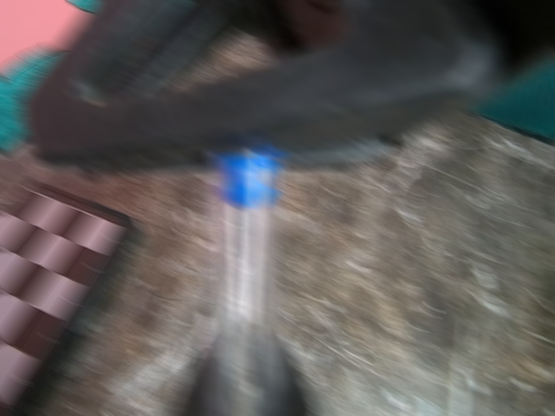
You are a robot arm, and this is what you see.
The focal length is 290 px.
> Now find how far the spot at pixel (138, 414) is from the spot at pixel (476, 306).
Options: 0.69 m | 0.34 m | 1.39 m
0.34 m
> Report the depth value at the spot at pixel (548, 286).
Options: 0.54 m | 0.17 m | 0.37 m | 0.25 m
0.37 m
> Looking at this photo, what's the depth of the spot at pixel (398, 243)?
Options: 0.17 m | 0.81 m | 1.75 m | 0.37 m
0.37 m
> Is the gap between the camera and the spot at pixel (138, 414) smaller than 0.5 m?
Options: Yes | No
Yes
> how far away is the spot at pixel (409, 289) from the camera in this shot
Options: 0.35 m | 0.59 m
0.35 m
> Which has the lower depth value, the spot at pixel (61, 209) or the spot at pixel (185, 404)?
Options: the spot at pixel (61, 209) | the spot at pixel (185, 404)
the spot at pixel (185, 404)
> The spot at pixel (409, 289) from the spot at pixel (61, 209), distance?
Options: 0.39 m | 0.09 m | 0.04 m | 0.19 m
0.39 m
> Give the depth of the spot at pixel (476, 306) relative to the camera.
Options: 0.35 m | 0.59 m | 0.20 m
0.35 m
